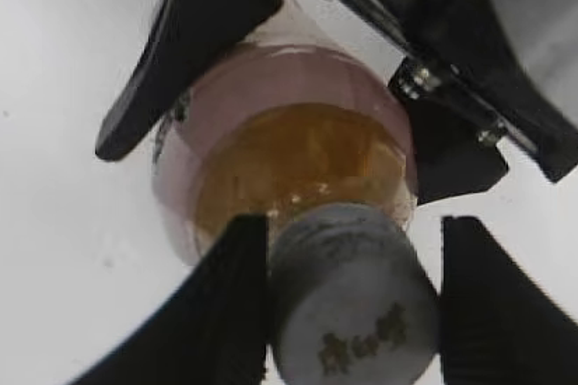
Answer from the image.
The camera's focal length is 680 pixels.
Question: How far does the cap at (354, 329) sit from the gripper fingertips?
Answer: Around 0.012 m, I'd say.

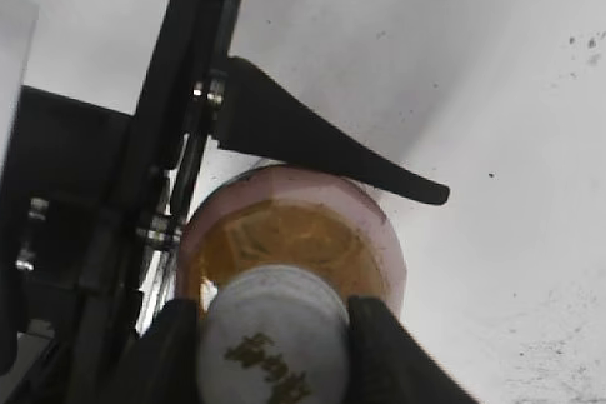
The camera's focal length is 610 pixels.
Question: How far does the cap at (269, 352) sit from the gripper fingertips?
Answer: Around 0.009 m, I'd say.

